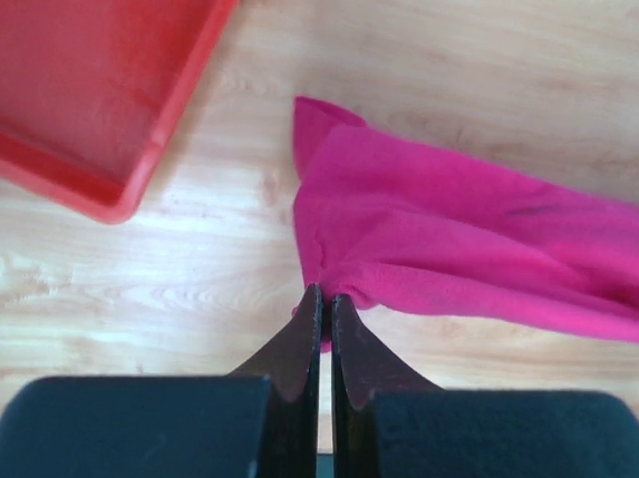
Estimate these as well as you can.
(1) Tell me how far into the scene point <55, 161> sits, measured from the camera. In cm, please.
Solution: 38.0 cm.
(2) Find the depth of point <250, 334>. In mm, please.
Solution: 453 mm.
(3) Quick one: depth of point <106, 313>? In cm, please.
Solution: 42.5 cm.
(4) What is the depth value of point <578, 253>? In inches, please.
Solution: 16.0 in.
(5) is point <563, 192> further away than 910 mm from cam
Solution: Nope.
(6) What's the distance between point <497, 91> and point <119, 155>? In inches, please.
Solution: 15.1 in.
